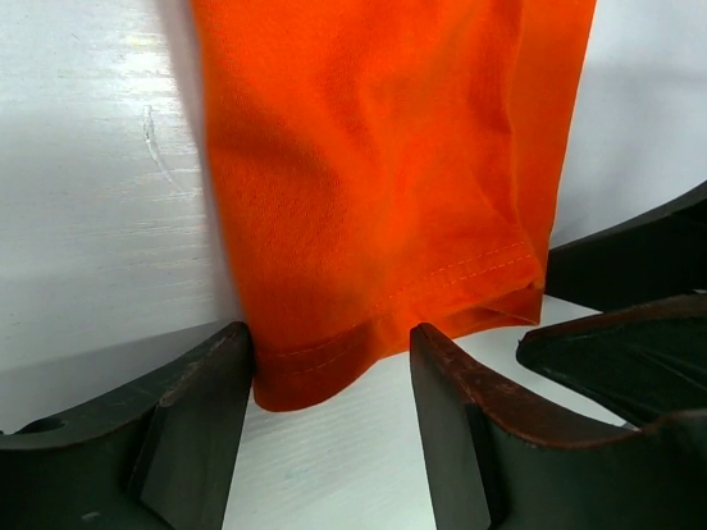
So how far away from us is point x=404, y=521 in this picture? Measure in inches. Leave out the unit.

8.3

Camera distance of point x=110, y=145? Measure in inches. Leave out the unit.

4.7

Hey, which is nearer the camera, point x=256, y=343 or point x=493, y=424?

point x=493, y=424

Point x=150, y=388 and point x=291, y=63: which of them is farther from the lens?

point x=291, y=63

Camera-to-point x=498, y=411 range? Measure in inches. Leave out the unit.

3.2

